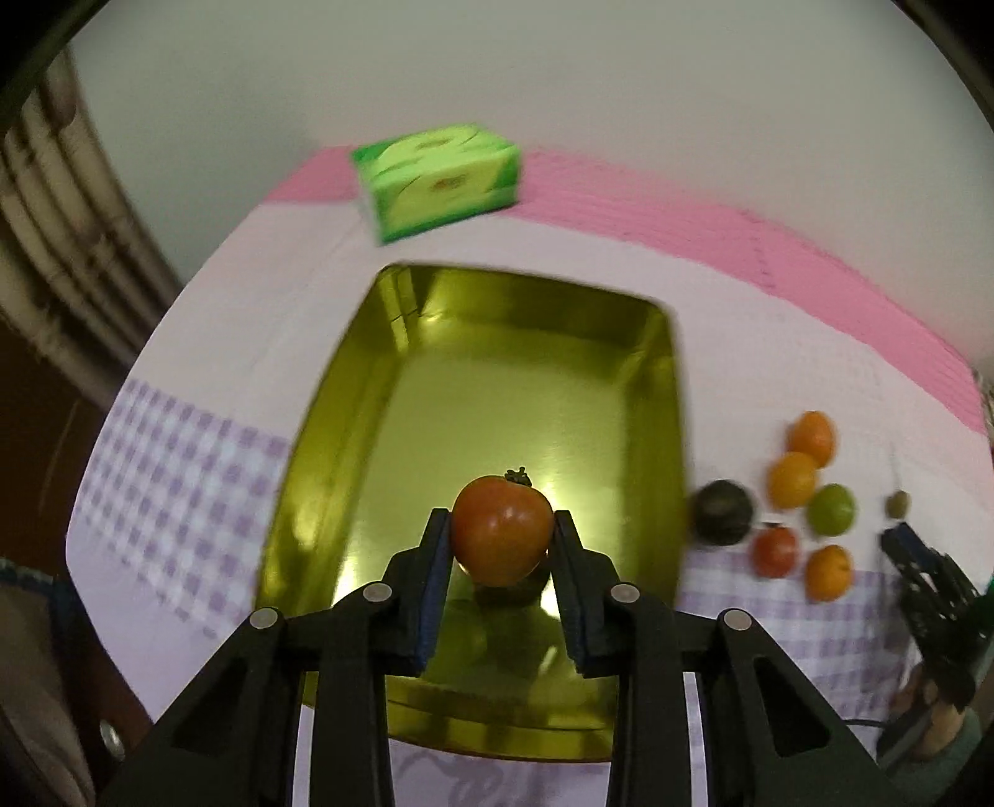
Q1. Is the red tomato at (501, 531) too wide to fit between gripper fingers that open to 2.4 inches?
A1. No.

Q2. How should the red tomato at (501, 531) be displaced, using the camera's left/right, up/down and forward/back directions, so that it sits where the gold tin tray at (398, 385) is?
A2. Left by 2.4 inches, up by 2.0 inches and forward by 4.8 inches.

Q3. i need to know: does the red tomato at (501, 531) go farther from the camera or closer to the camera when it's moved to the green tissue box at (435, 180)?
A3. Farther.

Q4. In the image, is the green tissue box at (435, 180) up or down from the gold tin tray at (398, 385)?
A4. Up.

